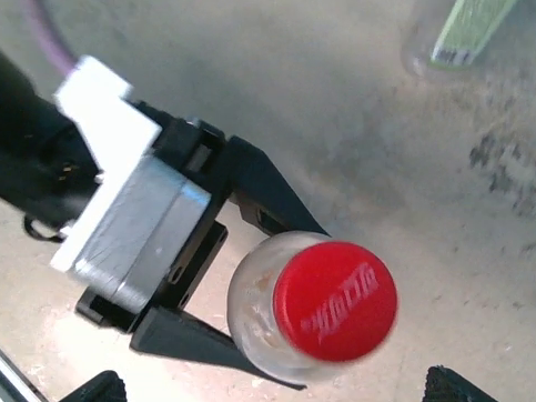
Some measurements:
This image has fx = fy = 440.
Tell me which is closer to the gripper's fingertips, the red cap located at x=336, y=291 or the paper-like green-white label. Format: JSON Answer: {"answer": "red cap"}
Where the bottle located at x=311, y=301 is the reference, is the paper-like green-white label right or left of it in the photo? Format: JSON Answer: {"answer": "right"}
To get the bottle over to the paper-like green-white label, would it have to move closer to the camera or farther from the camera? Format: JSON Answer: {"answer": "farther"}
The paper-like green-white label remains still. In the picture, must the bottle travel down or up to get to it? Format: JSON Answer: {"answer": "up"}
